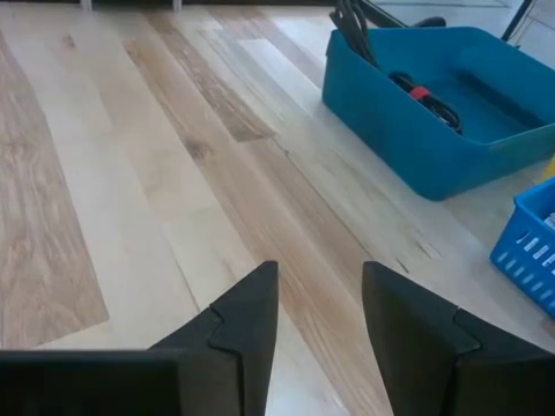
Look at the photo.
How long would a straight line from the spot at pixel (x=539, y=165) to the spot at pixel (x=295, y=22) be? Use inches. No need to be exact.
Around 14 inches.
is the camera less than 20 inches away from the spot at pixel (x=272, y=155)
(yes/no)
Yes.
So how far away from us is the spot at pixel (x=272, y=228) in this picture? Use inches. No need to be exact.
Around 10 inches.
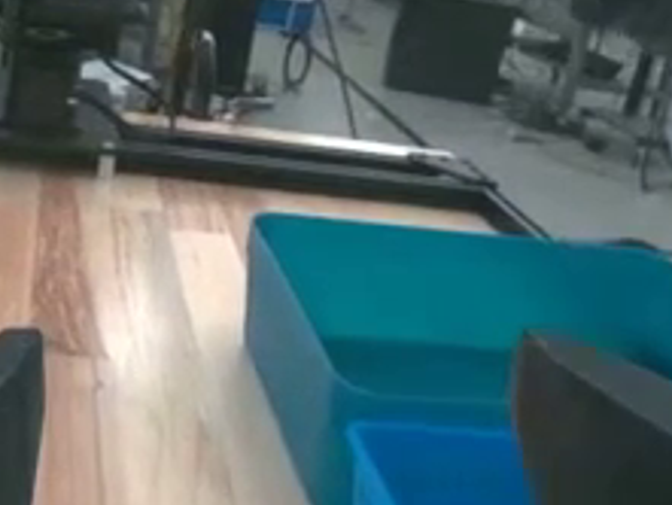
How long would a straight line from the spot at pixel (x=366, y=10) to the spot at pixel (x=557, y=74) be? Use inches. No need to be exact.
Around 34 inches.
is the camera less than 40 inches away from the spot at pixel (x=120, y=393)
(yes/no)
Yes.
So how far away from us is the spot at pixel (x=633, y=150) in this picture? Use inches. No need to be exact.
Around 166 inches.
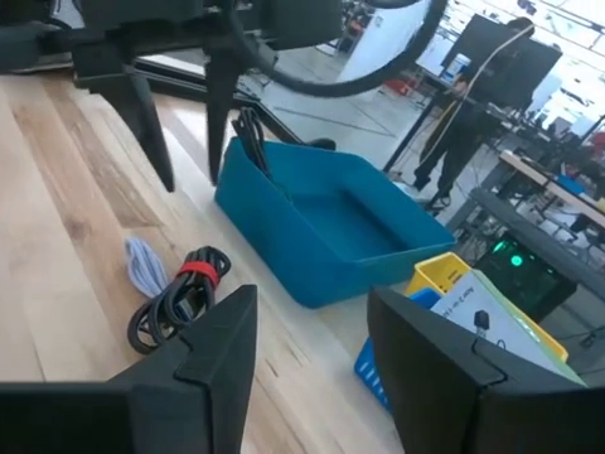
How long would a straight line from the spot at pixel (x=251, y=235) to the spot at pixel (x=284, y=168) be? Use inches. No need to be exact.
Around 5 inches.
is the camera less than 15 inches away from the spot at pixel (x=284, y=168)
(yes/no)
No.
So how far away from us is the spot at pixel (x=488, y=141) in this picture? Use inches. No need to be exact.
Around 125 inches.
